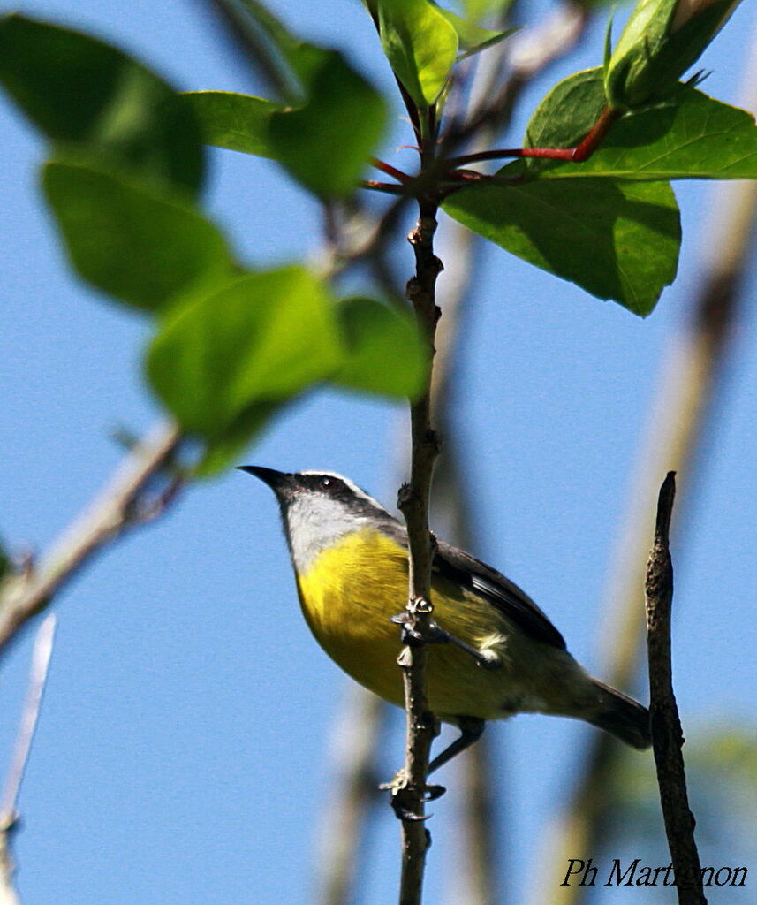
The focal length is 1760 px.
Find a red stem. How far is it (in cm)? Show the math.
Position in the image: (551, 152)
Edges: (451, 164), (617, 117)
Span in the image = √((617 - 451)² + (164 - 117)²) = 173 px
Actual span ≈ 3.3 cm
Distance from the camera = focal length · actual span / span in the image = 1760 · 3.3 / 173 = 33.6 cm
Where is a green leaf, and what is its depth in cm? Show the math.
Position in the image: (583, 232)
Edges: (450, 198), (677, 256)
Span in the image = √((677 - 450)² + (256 - 198)²) = 234 px
Actual span ≈ 4.7 cm
Distance from the camera = focal length · actual span / span in the image = 1760 · 4.7 / 234 = 35.4 cm
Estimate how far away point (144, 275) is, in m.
0.284
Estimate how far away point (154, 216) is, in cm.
27.8
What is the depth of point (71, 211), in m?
0.278
